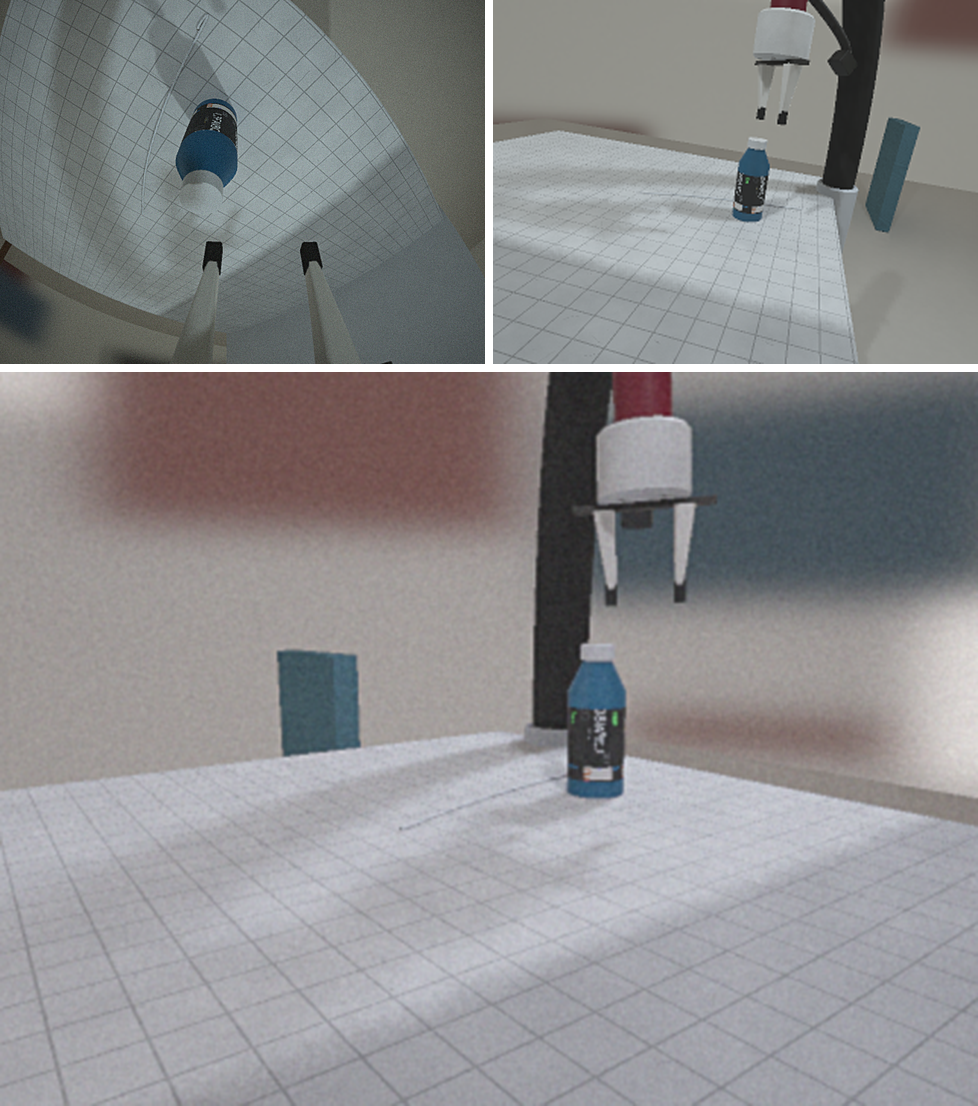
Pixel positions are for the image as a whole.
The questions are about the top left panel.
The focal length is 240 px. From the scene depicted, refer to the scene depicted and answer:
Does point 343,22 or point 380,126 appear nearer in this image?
point 380,126

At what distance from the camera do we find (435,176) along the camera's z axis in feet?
5.054

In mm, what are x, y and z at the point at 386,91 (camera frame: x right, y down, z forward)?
(837, -525, 1131)

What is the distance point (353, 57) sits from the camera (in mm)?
1024

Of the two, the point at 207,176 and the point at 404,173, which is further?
the point at 404,173

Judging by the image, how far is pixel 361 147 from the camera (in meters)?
0.289

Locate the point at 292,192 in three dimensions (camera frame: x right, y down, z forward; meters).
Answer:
(0.071, 0.016, 0.335)

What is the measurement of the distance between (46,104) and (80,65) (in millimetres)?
84

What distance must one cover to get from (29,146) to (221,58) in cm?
32.7

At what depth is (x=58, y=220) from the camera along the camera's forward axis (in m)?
0.369

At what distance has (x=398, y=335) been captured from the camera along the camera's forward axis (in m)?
0.353

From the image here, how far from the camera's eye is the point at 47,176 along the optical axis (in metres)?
0.304

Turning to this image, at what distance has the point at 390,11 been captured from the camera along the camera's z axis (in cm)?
83.8

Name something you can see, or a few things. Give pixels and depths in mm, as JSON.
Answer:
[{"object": "bottle", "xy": [208, 156], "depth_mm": 168}]

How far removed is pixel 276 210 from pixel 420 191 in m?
0.271

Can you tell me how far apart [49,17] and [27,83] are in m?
0.099

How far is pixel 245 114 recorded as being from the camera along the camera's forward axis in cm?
26.0

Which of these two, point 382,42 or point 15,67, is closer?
point 15,67
